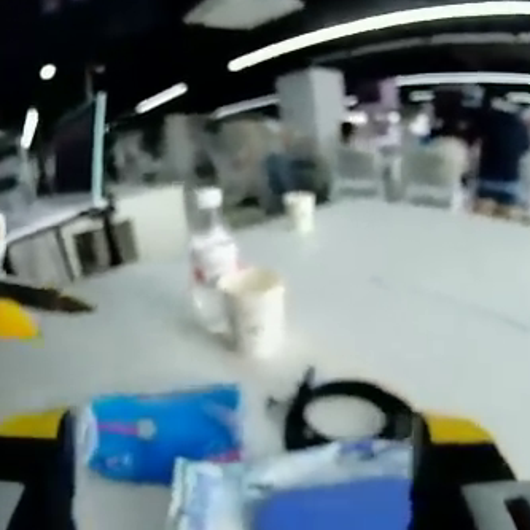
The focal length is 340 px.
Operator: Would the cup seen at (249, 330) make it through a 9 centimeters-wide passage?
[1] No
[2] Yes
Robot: 2
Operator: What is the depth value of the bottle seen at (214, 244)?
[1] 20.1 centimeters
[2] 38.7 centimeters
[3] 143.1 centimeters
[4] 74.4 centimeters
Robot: 2
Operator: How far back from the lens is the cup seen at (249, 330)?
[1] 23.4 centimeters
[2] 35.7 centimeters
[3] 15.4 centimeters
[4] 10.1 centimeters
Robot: 2
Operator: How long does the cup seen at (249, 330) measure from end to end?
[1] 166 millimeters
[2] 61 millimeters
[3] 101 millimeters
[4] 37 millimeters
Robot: 3
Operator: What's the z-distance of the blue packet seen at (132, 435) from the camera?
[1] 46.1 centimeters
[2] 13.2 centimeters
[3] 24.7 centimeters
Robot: 3
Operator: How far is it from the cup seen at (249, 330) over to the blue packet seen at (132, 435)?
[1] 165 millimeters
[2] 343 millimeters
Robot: 1
